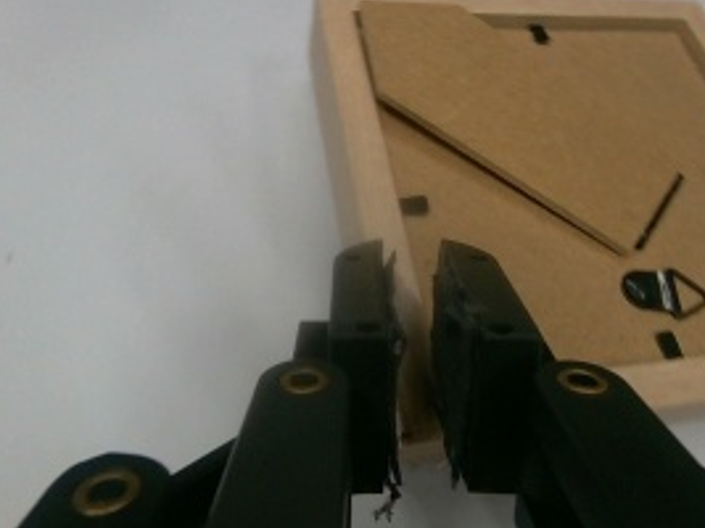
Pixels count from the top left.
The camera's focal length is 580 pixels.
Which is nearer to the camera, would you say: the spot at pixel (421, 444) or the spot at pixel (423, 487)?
I'd say the spot at pixel (421, 444).
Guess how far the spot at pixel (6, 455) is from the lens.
Estimated at 11.6 cm.
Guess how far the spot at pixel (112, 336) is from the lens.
About 13.1 cm from the camera.
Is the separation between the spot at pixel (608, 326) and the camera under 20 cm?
Yes
